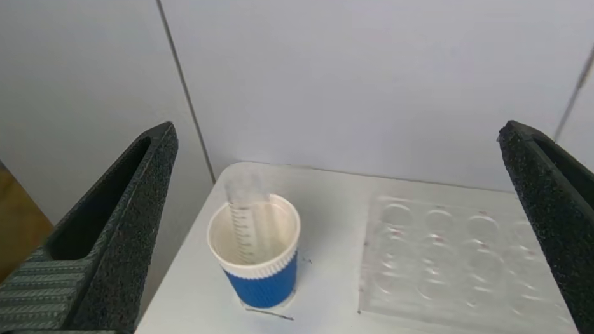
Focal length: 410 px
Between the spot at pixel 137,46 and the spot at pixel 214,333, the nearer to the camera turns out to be the spot at pixel 214,333.
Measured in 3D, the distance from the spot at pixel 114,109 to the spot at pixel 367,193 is 350 millimetres.
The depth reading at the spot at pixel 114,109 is 547 millimetres.
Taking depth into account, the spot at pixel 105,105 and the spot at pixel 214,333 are 333 millimetres apart.
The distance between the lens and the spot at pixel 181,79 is 476 millimetres.
